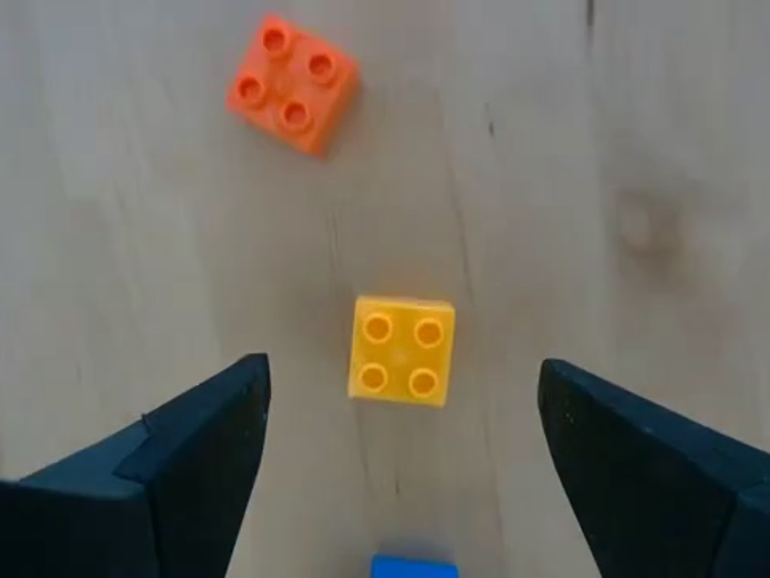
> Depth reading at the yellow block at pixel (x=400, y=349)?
~16.6 cm.
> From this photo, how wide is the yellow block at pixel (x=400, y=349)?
~3.2 cm.
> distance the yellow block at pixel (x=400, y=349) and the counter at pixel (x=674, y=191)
~10.7 cm.
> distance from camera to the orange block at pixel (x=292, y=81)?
~16.1 cm.
